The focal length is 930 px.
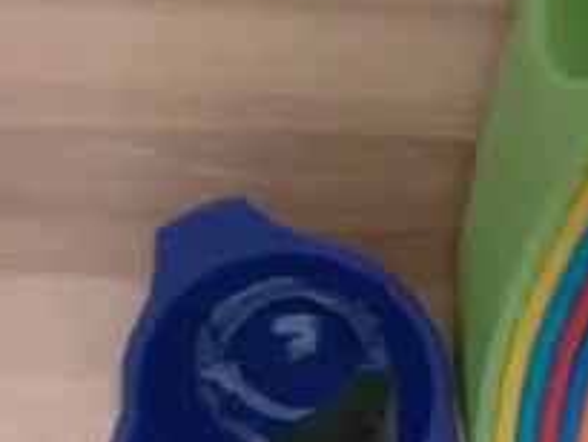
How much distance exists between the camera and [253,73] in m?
0.170

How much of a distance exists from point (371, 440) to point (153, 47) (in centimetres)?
10.5

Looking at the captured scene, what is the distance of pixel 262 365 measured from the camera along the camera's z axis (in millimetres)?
166

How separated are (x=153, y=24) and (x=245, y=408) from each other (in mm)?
69

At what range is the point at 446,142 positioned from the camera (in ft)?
0.549

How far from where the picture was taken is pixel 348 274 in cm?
15.5

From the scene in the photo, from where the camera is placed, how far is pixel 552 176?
0.120 metres

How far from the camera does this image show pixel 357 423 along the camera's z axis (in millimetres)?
87

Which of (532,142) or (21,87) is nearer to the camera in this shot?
(532,142)

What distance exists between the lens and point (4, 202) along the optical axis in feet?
0.590

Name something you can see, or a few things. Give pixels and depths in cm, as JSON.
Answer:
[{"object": "single blue cup", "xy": [276, 368], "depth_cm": 16.6}]

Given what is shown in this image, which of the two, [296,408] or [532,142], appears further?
[296,408]

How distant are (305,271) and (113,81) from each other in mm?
49

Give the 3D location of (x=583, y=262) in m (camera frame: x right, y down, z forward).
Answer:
(0.039, 0.006, 0.120)

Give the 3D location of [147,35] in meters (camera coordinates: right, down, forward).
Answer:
(-0.024, -0.032, 0.171)

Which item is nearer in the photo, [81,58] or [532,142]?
[532,142]

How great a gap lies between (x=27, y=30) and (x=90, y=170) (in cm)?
2.6

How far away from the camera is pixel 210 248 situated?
0.511ft
